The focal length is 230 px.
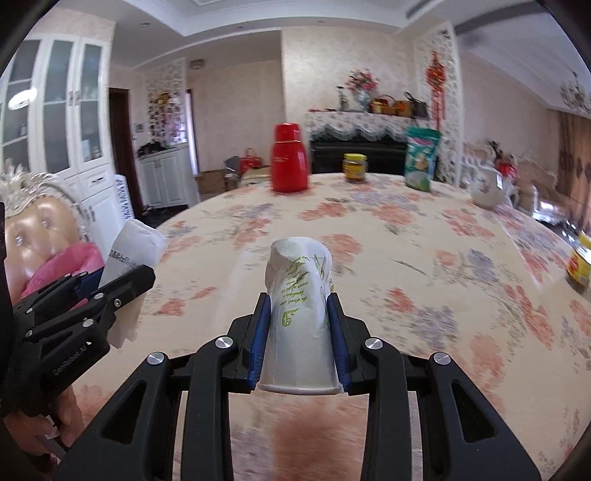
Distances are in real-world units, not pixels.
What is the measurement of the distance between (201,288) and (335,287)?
0.19 metres

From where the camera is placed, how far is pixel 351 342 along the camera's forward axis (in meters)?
0.08

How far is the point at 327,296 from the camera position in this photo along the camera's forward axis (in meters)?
0.12

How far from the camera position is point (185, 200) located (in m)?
3.02

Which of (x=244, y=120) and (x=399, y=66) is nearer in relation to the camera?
(x=399, y=66)

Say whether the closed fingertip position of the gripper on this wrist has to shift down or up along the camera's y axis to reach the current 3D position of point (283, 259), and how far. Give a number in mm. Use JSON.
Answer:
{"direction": "up", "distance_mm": 28}

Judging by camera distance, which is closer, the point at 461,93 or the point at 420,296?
the point at 420,296

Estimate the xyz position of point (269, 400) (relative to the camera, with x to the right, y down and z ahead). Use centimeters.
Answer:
(-2.5, 13.5, 16.4)

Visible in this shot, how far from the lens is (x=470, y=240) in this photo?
40.0 centimetres

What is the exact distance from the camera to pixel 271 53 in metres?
2.78

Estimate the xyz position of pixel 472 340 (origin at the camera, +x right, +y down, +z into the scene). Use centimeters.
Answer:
(20.2, 11.1, 18.8)

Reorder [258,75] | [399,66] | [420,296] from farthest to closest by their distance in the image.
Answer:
1. [258,75]
2. [399,66]
3. [420,296]

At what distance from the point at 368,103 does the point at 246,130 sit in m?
2.35

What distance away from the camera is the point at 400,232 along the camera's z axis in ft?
1.47

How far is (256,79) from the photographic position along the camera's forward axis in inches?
128.21

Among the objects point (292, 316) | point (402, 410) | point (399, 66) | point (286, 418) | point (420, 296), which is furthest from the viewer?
point (399, 66)

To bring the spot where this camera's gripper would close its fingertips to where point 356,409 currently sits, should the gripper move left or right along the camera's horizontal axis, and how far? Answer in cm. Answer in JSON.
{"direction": "right", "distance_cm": 4.8}

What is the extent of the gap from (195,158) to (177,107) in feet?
4.46

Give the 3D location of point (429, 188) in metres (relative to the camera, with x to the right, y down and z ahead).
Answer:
(0.492, -0.208, 0.731)

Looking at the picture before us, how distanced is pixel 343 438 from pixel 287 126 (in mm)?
771

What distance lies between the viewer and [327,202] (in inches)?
24.87

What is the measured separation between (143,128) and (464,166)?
14.821ft

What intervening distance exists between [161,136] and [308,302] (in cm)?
381.4

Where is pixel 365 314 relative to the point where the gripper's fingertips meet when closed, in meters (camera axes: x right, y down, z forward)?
(0.080, 0.046, 0.125)

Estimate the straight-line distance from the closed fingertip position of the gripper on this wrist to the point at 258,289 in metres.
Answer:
0.19

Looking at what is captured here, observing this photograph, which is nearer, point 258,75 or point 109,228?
point 109,228

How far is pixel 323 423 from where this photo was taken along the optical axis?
0.14 metres
